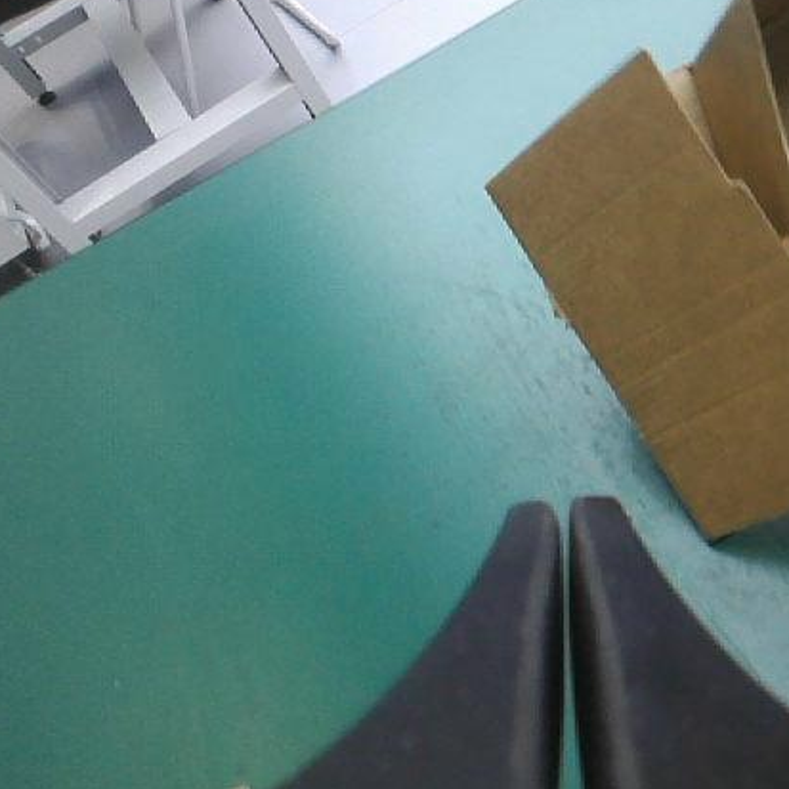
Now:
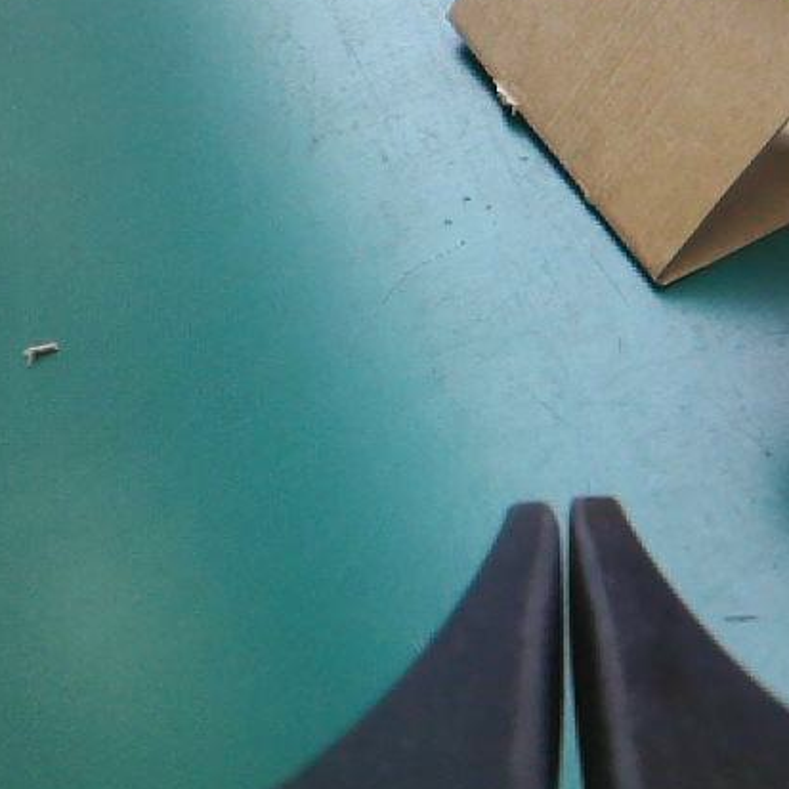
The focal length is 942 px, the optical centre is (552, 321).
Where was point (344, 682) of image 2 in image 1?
out of view
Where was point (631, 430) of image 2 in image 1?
out of view
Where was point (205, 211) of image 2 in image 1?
[353, 648]
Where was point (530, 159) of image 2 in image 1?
hidden
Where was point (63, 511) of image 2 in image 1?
out of view
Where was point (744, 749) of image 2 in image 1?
on the gripper
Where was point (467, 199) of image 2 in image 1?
hidden
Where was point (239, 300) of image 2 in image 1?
hidden
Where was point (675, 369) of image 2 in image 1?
out of view
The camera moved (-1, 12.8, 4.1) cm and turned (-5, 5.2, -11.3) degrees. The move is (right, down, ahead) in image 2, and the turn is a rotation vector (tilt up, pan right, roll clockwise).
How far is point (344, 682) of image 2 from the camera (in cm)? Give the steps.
In image 1: out of view, so can't triangulate
Estimated depth ≈ 26.1 cm
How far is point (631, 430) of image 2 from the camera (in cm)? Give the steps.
In image 1: out of view, so can't triangulate
Estimated depth ≈ 29.8 cm
